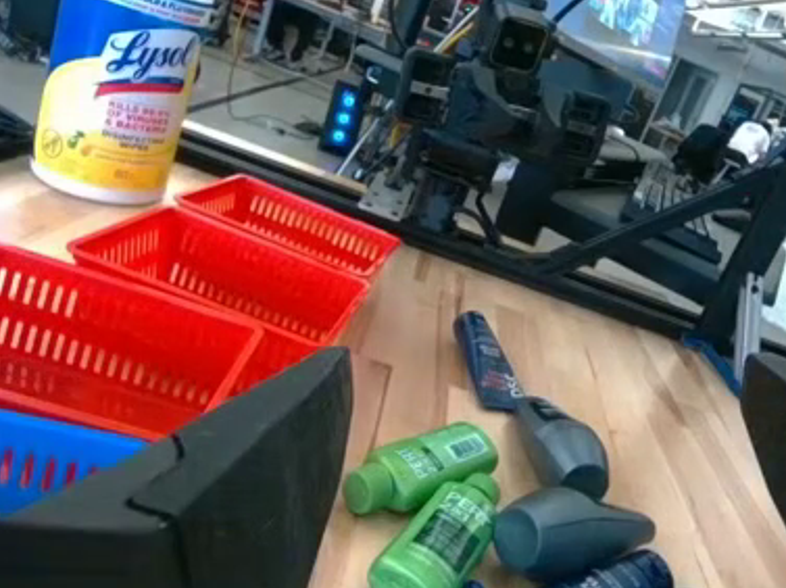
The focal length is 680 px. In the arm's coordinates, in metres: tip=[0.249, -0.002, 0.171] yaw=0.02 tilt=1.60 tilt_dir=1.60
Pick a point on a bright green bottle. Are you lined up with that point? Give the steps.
Bright green bottle: pixel (422, 570)
Spot straight below the gripper: below the picture
Error right in the picture ≈ 0.019 m
Error up in the picture ≈ 0.120 m
Picture right, in the arm's axes = (cos(yaw), sin(yaw)) = (cos(0.02), sin(0.02)) = (1.000, 0.020)
Picture up, in the arm's axes = (-sin(yaw), cos(yaw)) = (-0.020, 1.000)
Move = error right · picture right + error up · picture up = 0.019 · (1.000, 0.020) + 0.120 · (-0.020, 1.000) = (0.017, 0.120) m
New position = tip + move = (0.249, -0.002) + (0.017, 0.120) = (0.266, 0.118) m
Length of the move = √(0.017² + 0.120²) = 0.121 m
Lined up (within 0.02 m)? 0.121 ≥ 0.02, so no
